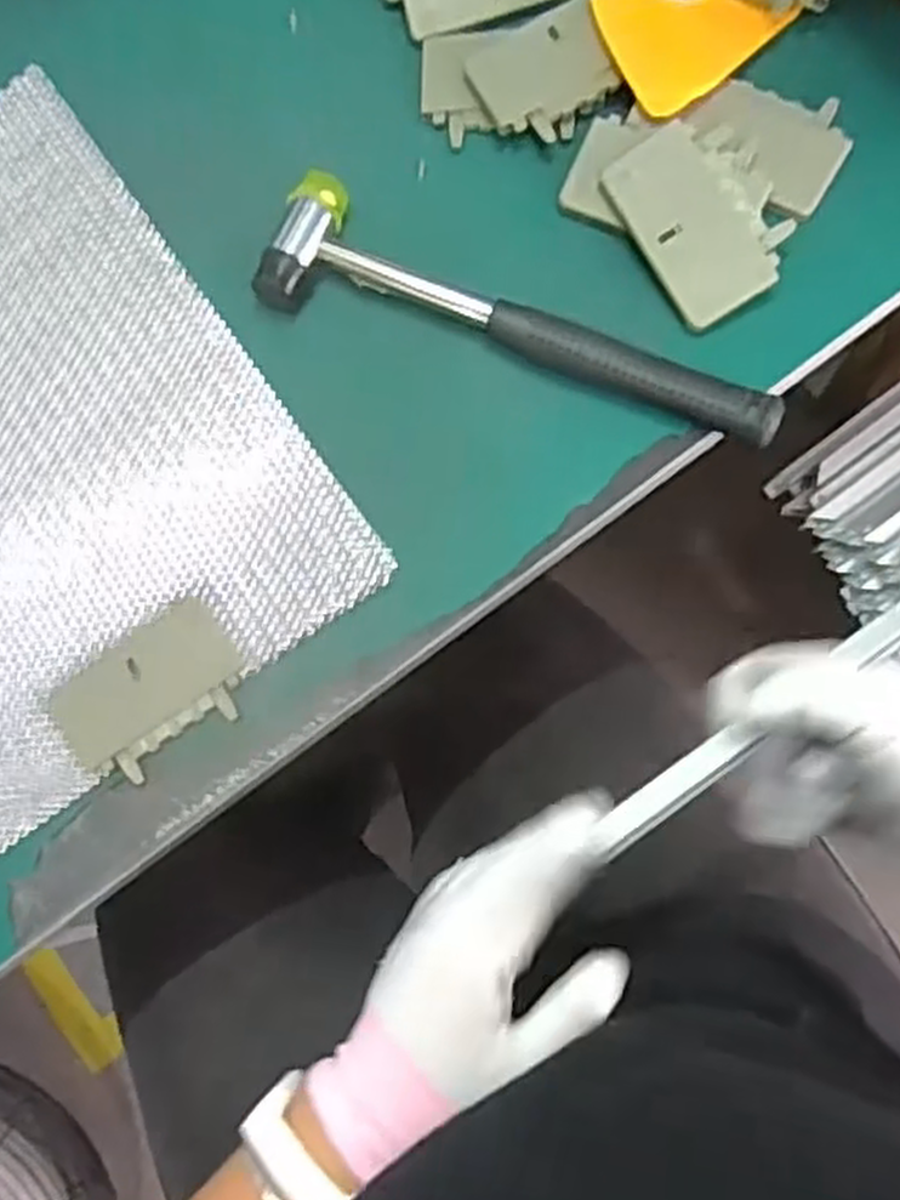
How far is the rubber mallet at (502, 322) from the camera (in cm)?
43.3
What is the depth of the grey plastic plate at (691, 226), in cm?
42.6
